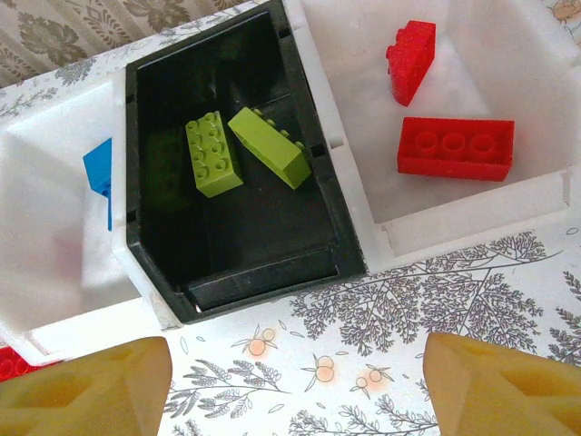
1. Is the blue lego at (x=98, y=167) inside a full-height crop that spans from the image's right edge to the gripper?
no
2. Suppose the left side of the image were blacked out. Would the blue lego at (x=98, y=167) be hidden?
yes
